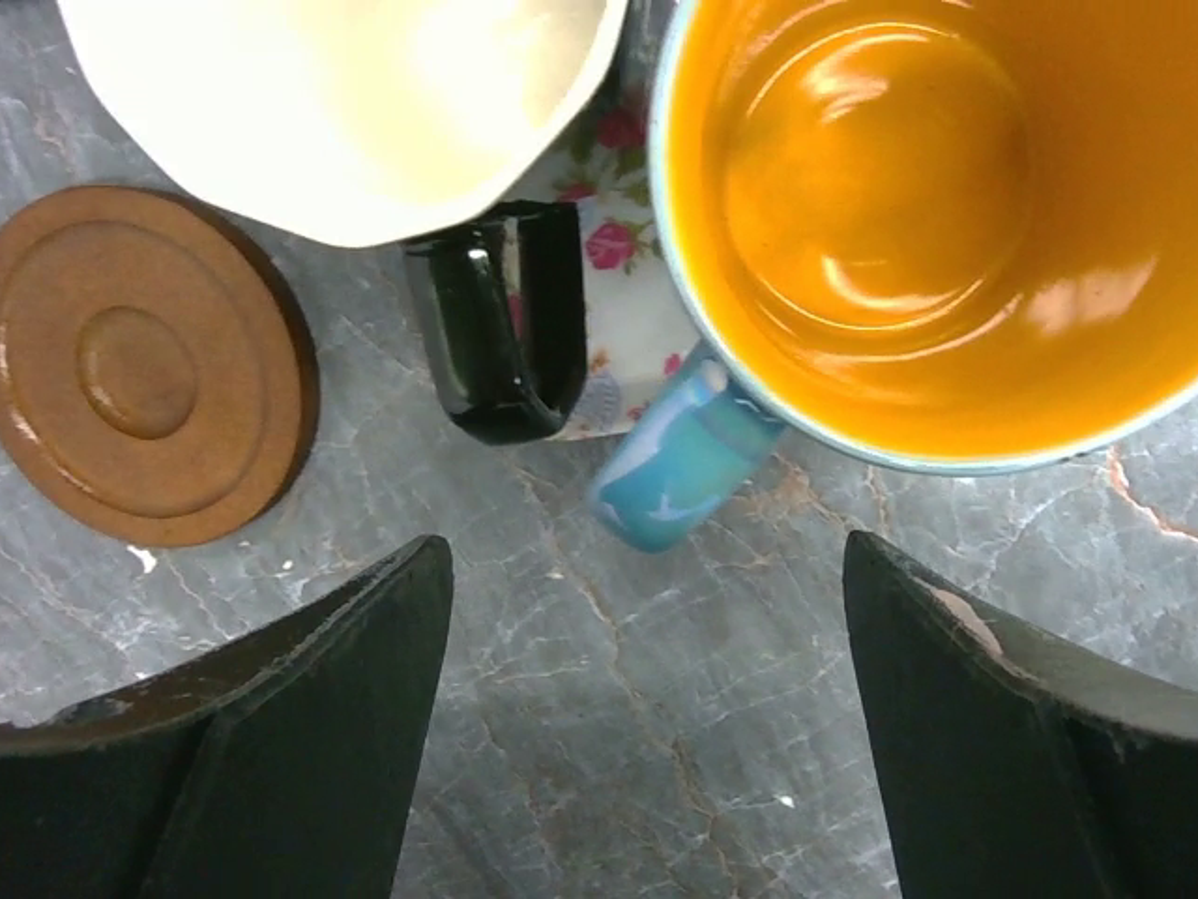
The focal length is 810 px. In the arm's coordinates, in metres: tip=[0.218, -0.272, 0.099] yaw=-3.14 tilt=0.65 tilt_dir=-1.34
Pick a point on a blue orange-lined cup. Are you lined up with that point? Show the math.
Blue orange-lined cup: pixel (1009, 206)
Spot straight below the gripper: (700, 441)
Error right in the image ≈ 0.075 m
Error up in the image ≈ 0.064 m
Image right, in the arm's axes = (cos(yaw), sin(yaw)) = (cos(-3.14), sin(-3.14)) = (-1.000, -0.002)
Image up, in the arm's axes = (-sin(yaw), cos(yaw)) = (0.002, -1.000)
Move = error right * image right + error up * image up = 0.075 * (-1.000, -0.002) + 0.064 * (0.002, -1.000) = (-0.075, -0.064) m
New position = tip + move = (0.218, -0.272) + (-0.075, -0.064) = (0.143, -0.336) m
Distance to move = sqrt((-0.075)^2 + (-0.064)^2) = 0.099 m
Lined up (within 0.02 m)? 0.099 >= 0.02, so no
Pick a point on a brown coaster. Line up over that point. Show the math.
Brown coaster: pixel (139, 366)
Spot straight below the gripper: (700, 441)
Error right in the image ≈ -0.170 m
Error up in the image ≈ 0.021 m
Image right, in the arm's axes = (cos(yaw), sin(yaw)) = (cos(-3.14), sin(-3.14)) = (-1.000, -0.002)
Image up, in the arm's axes = (-sin(yaw), cos(yaw)) = (0.002, -1.000)
Move = error right * image right + error up * image up = -0.170 * (-1.000, -0.002) + 0.021 * (0.002, -1.000) = (0.170, -0.021) m
New position = tip + move = (0.218, -0.272) + (0.170, -0.021) = (0.388, -0.293) m
Distance to move = sqrt(0.170^2 + (-0.021)^2) = 0.171 m
Already lined up (within 0.02 m)? 0.171 >= 0.02, so no
